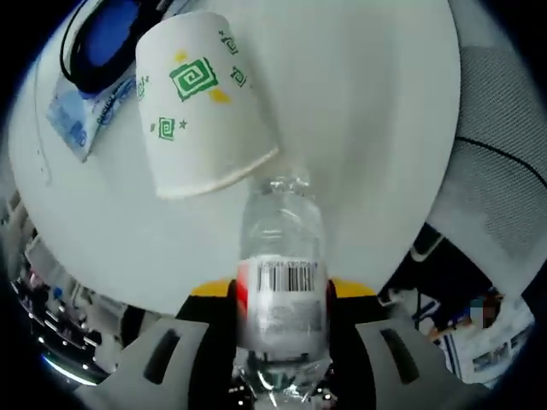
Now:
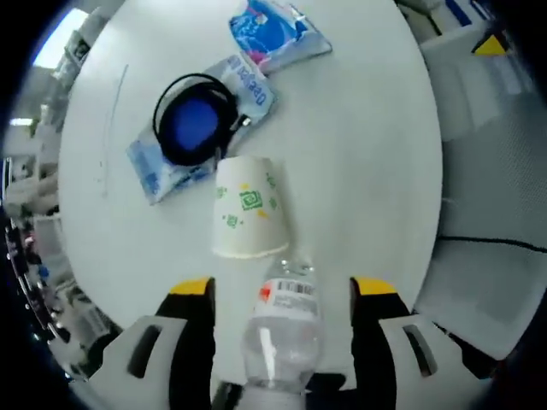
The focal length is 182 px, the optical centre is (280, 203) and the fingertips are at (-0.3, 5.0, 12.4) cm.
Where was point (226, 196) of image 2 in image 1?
[150, 90]
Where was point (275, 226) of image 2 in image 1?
[248, 116]
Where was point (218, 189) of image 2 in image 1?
[138, 85]
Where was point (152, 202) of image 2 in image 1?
[83, 156]
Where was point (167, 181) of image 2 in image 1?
[92, 121]
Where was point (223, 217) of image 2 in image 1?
[152, 127]
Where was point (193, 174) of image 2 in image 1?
[117, 94]
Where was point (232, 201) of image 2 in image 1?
[161, 92]
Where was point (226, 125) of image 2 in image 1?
[149, 6]
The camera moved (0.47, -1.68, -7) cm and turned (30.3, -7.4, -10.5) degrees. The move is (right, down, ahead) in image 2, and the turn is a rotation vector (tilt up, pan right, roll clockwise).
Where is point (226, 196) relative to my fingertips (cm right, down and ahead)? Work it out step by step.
Match in image 1: (150, 90)
Lens distortion: too large to triangulate
Depth by eye ~ 14.3 cm
Right of the camera ~ -4.4 cm
Down from the camera ~ -0.5 cm
From the fingertips = (right, down, depth) - fingertips = (-4.4, -0.5, 14.3) - (-0.3, 5.0, 12.4) = (-4.1, -5.5, 1.9) cm
Is that point where the fingertips would close? no
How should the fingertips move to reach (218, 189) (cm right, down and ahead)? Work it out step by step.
Match in image 1: (138, 85)
Lens distortion: too large to triangulate
Depth by eye ~ 15.0 cm
Right of the camera ~ -5.3 cm
Down from the camera ~ -1.2 cm
From the fingertips = (right, down, depth) - fingertips = (-5.3, -1.2, 15.0) - (-0.3, 5.0, 12.4) = (-5.0, -6.2, 2.6) cm
Is that point where the fingertips would close? no
